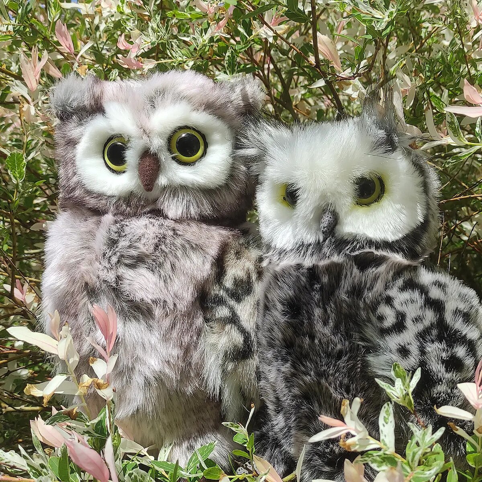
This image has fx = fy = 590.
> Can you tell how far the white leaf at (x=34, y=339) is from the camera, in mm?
395 mm
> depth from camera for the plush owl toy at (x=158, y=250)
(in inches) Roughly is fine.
18 in
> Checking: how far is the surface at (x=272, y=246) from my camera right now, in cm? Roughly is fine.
45 cm
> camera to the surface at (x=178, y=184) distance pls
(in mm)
460 mm
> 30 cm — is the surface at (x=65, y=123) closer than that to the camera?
no
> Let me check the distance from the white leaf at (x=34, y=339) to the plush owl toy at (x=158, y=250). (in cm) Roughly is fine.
11 cm
